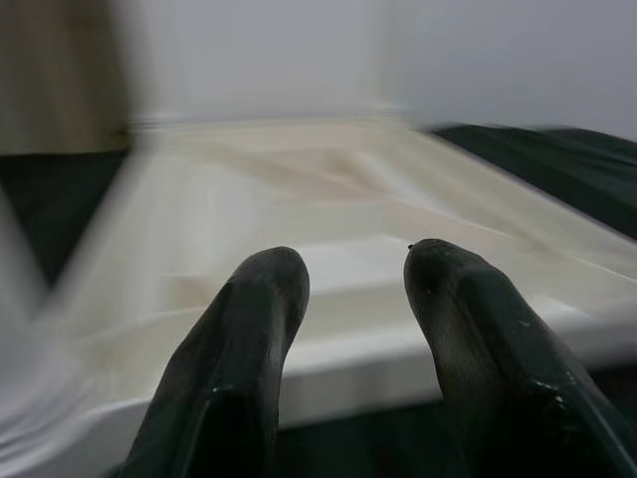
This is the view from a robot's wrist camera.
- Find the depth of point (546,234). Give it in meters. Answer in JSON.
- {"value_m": 0.278}
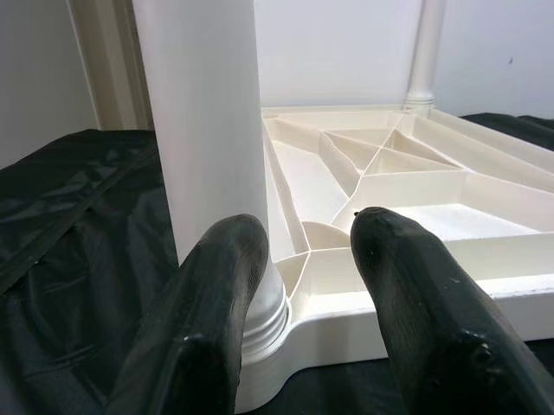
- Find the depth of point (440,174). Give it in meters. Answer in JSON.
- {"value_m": 0.322}
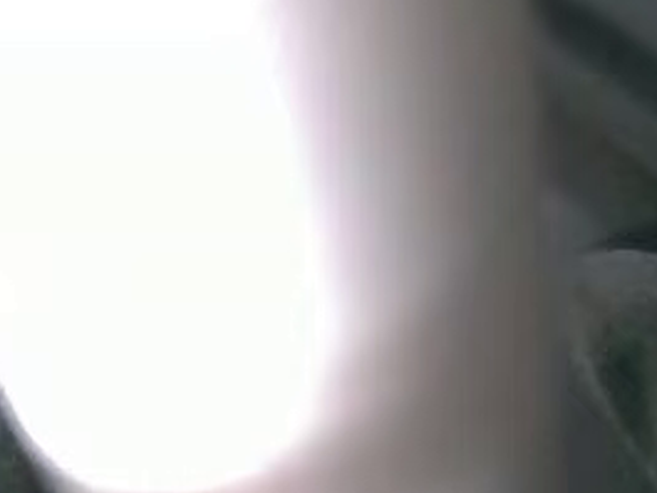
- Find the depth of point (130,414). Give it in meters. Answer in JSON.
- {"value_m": 0.065}
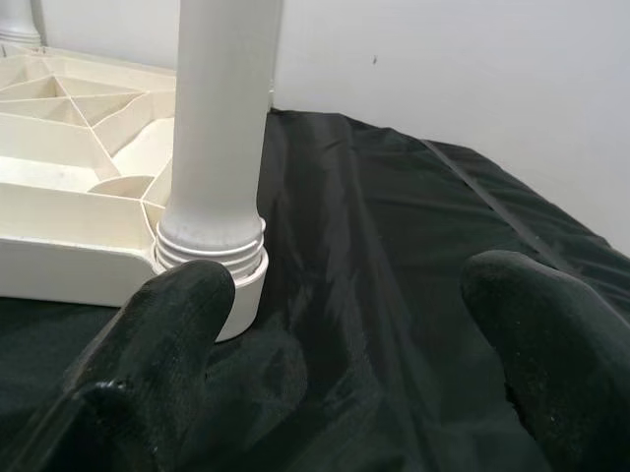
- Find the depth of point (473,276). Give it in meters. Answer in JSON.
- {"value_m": 0.094}
